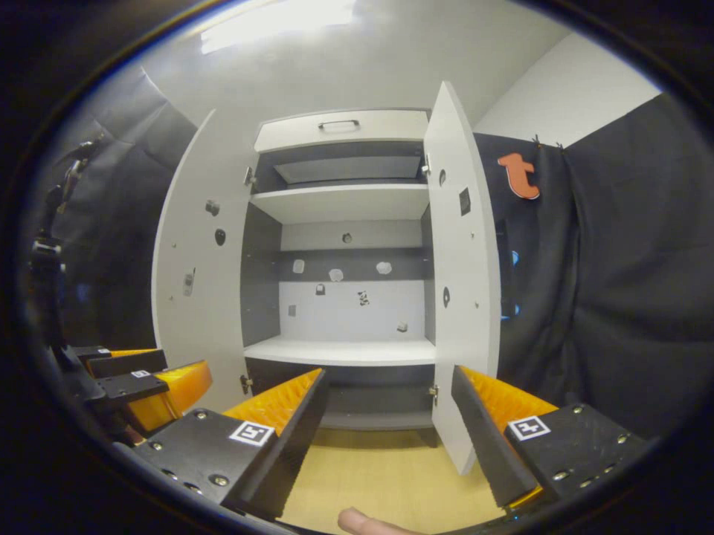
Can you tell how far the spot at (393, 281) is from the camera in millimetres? 811 mm.
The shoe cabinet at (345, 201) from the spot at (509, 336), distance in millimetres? About 862 mm.
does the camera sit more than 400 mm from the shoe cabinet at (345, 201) Yes
